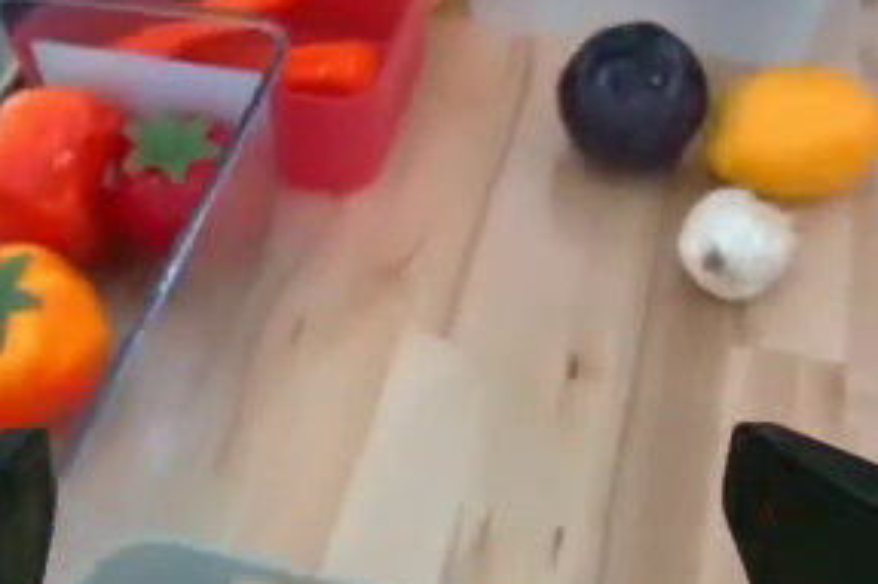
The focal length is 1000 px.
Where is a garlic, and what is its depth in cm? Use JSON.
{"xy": [735, 236], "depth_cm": 39.6}
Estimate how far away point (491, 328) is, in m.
0.425
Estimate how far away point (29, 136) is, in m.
0.426
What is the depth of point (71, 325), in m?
0.385
